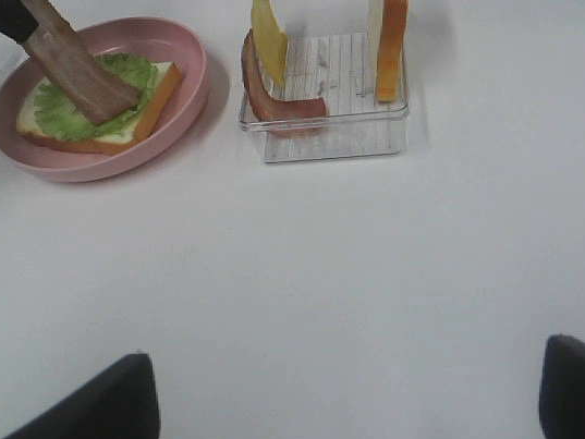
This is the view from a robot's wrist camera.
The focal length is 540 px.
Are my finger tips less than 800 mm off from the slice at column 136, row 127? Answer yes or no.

yes

